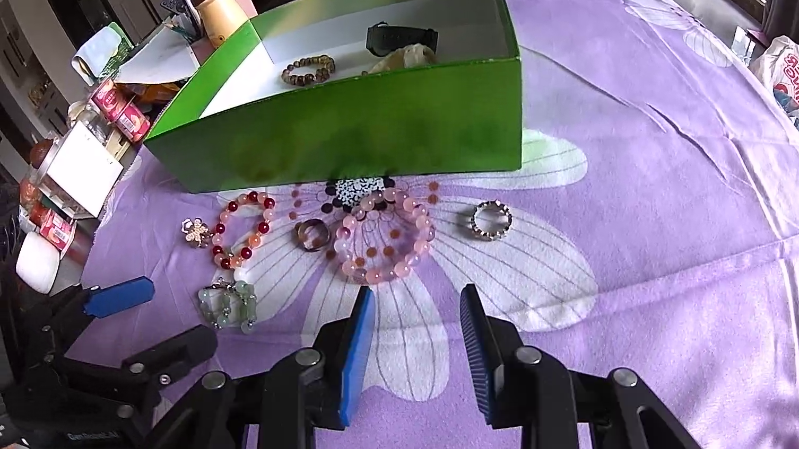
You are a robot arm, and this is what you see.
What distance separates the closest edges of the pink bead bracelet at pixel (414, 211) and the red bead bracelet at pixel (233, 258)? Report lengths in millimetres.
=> 54 mm.
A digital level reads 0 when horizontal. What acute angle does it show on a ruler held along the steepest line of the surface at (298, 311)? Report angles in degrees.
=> 0°.
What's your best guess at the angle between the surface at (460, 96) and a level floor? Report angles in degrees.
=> 89°.
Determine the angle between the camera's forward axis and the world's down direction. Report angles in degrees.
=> 36°.
